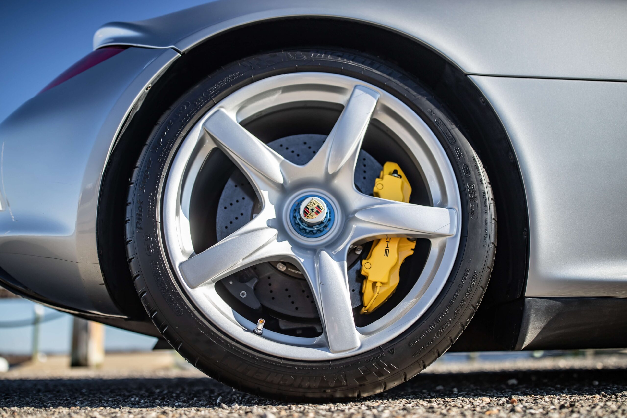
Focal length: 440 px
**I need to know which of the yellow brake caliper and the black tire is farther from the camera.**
the yellow brake caliper

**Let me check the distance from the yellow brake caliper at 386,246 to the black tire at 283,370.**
roughly 31.5 centimeters

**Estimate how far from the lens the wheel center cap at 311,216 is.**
roughly 85.0 centimeters

